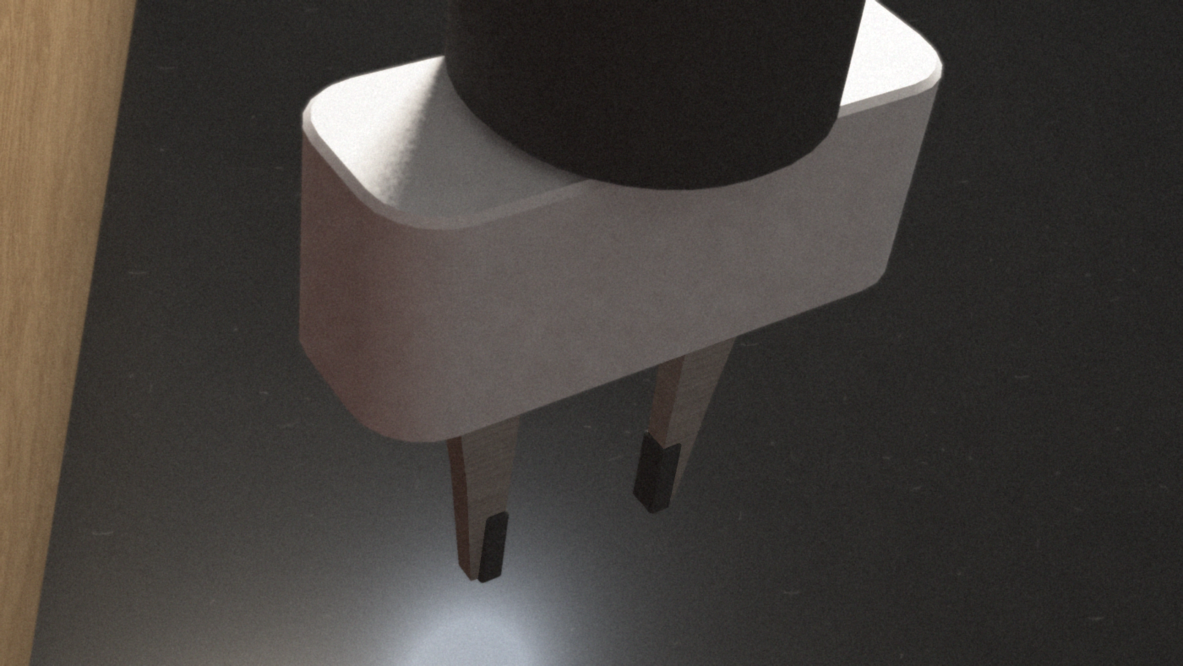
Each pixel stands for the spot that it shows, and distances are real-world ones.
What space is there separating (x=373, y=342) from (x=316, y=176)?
0.031 metres

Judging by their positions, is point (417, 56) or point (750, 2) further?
point (417, 56)

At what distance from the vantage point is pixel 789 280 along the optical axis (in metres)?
0.364

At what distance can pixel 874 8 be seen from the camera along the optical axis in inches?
14.58

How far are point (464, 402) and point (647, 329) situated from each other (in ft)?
0.133

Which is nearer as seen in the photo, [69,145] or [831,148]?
[831,148]

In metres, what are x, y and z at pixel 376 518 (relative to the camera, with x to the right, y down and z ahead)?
(-0.168, 0.145, 1.414)

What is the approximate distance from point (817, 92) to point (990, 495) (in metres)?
1.332

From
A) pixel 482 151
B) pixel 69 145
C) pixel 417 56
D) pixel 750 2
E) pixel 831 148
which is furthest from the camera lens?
pixel 417 56

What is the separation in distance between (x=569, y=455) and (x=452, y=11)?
1.198 meters

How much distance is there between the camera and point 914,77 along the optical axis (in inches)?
13.85

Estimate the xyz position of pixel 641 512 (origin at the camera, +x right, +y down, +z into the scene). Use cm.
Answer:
(4.1, 14.7, 148.3)

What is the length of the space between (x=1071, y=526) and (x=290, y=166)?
0.771 m

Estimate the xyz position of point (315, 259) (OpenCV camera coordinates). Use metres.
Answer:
(-0.050, -0.013, 0.328)

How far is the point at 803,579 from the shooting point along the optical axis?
1.477 m

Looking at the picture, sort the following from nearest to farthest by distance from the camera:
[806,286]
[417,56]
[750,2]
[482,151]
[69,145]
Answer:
[750,2], [482,151], [806,286], [69,145], [417,56]

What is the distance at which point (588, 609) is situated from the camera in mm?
1404

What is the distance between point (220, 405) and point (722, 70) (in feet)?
3.950

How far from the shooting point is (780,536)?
150.2cm

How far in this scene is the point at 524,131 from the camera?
0.310 meters

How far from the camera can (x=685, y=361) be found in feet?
1.301

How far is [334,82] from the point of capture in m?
1.754

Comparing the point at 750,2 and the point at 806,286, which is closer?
the point at 750,2
